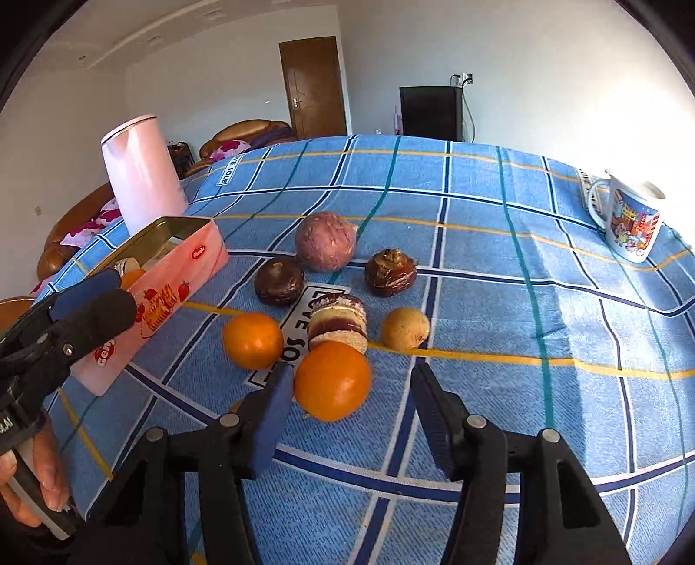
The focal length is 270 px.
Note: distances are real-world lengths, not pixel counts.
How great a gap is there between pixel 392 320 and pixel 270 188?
13.18 inches

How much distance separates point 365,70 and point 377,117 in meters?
0.73

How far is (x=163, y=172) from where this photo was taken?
344 mm

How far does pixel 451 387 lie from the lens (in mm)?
131

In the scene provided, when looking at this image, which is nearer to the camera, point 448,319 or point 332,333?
point 332,333

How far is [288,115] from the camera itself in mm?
3349

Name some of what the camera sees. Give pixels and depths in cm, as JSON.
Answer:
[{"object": "bench", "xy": [521, 304], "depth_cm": 16.3}]

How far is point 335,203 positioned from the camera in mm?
320

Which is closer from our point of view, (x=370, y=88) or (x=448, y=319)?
(x=448, y=319)

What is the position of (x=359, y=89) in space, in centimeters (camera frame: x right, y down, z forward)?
(12.0, -289.0, 284.0)

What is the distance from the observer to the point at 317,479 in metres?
0.10

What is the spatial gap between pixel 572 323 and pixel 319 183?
1.145 ft

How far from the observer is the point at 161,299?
0.19 meters

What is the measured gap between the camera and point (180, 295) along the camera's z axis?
20.6 cm

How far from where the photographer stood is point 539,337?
0.460 feet

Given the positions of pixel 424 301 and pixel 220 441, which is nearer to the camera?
pixel 220 441

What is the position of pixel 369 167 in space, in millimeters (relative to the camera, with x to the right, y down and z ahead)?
(26, -187, 347)

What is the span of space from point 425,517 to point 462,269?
6.98 inches
